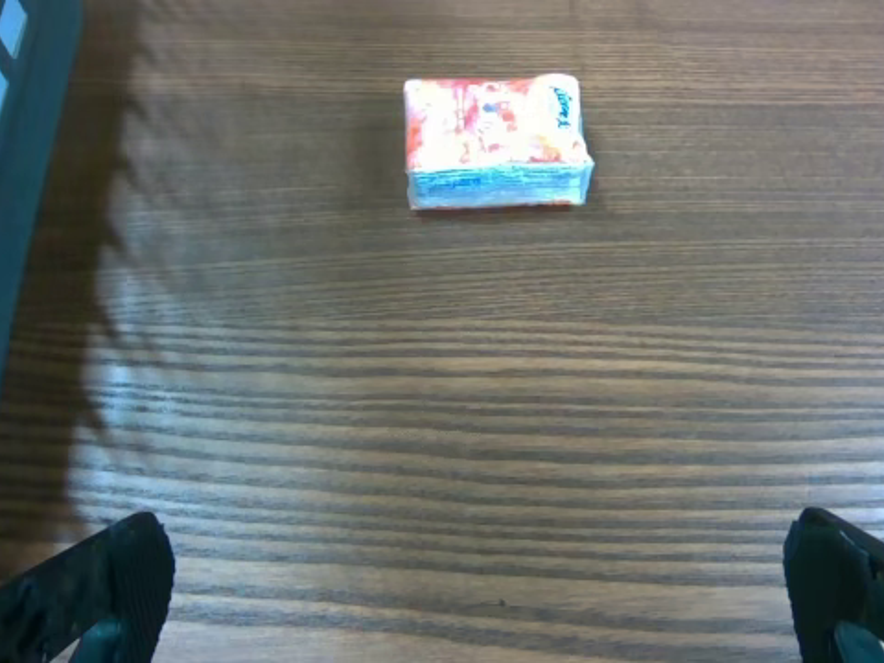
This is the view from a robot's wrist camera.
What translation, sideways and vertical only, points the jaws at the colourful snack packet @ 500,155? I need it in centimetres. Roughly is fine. Right: 1 cm; up: 3 cm
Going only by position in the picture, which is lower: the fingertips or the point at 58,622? The point at 58,622
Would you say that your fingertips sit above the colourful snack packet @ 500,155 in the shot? No
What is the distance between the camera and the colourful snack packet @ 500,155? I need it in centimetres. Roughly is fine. 23 cm
